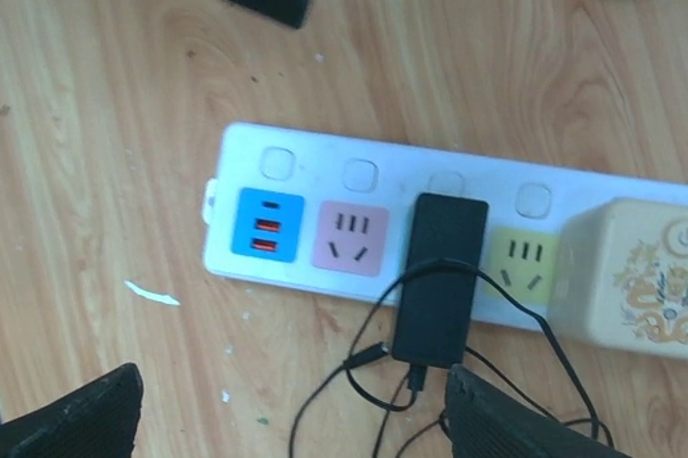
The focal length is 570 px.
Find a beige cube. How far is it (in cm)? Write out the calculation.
Position in the image: (658, 259)
Edges: (643, 352), (665, 205)
Apparent size = √((665 - 643)² + (352 - 205)²) = 149 px
Real size ≈ 5.5 cm
Distance from the camera = focal length × real size / apparent size = 570 × 5.5 / 149 = 21.0 cm
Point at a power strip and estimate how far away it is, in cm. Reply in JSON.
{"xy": [310, 195], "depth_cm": 28.4}
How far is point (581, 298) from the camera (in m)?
0.222
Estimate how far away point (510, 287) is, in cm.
27.3
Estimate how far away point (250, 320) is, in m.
0.319
